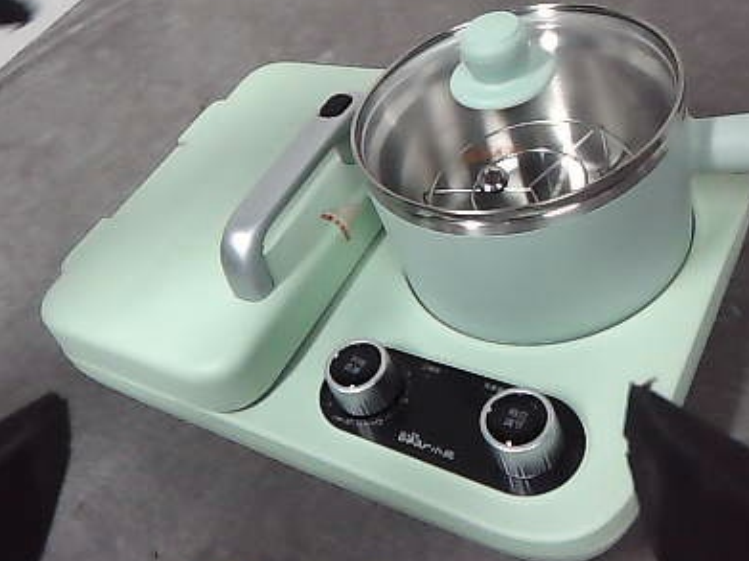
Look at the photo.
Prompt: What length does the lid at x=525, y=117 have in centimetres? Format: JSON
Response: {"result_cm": 15}

